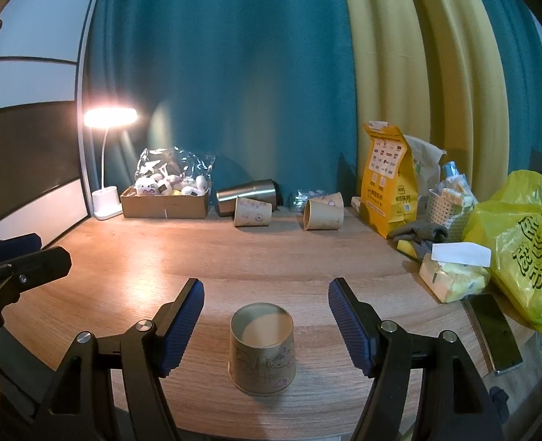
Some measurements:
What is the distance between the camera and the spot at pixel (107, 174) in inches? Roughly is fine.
about 23 inches
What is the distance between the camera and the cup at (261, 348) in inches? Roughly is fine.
about 6 inches
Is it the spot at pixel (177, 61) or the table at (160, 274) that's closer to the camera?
the table at (160, 274)
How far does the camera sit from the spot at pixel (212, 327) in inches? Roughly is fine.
about 10 inches
